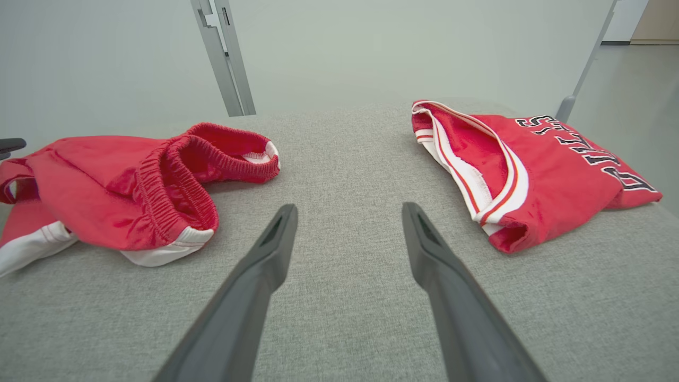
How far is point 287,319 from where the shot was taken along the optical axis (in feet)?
0.55

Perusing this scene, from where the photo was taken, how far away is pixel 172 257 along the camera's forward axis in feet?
0.62

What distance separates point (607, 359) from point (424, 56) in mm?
710

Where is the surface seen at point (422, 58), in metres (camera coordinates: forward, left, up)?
(0.688, -0.221, 0.348)

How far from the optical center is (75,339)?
0.16 metres

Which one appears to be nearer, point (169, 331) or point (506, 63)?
point (169, 331)

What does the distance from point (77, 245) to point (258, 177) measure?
15.8cm

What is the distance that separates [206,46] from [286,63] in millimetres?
191

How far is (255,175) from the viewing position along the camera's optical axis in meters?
0.25

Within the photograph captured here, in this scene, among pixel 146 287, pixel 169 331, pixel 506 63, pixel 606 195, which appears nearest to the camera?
pixel 169 331

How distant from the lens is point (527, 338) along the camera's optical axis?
6.10 inches

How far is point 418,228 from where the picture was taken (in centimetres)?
8.8

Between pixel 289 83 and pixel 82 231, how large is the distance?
1.991 feet

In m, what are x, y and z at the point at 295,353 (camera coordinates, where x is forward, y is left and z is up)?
(0.153, 0.025, -0.096)

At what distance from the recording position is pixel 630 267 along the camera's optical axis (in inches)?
7.39

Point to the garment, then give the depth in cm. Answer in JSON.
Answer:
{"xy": [106, 185], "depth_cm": 20.8}

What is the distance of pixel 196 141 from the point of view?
0.701 ft

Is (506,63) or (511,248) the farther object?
(506,63)

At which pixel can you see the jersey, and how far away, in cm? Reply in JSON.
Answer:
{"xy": [540, 169], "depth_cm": 23.6}
